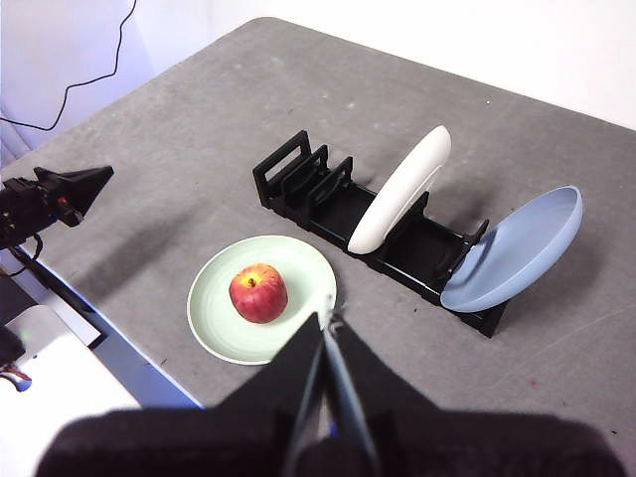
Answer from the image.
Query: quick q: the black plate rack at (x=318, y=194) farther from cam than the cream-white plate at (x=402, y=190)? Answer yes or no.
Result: Yes
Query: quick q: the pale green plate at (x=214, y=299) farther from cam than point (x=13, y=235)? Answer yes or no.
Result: Yes
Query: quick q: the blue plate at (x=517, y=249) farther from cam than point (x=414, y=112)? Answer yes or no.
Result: No
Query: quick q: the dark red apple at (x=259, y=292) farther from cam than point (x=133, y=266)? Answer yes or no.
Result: No
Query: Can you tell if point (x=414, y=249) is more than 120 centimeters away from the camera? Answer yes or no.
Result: No
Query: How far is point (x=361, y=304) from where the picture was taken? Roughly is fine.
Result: 60 centimeters, roughly.
